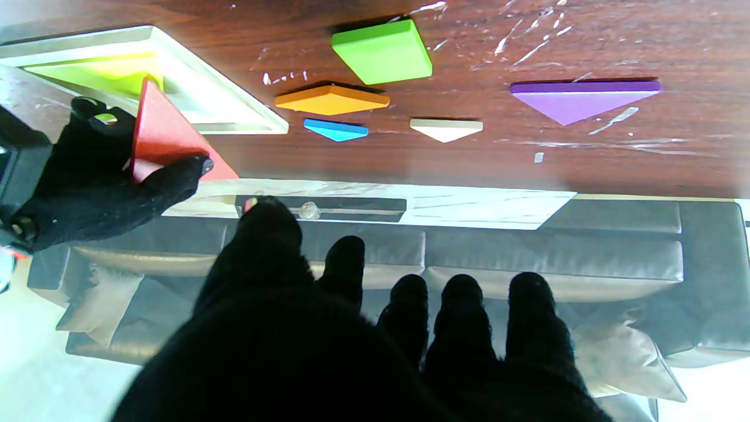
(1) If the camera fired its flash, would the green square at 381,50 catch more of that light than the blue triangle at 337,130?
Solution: yes
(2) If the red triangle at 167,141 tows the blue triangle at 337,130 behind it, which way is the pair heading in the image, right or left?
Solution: left
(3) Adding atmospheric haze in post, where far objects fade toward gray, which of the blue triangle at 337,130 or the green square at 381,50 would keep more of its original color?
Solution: the green square
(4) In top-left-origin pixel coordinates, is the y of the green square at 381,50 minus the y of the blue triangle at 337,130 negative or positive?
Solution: negative
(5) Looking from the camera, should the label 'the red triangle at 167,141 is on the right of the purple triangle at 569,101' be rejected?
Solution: yes
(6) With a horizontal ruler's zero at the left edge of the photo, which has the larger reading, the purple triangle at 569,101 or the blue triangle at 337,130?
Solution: the purple triangle
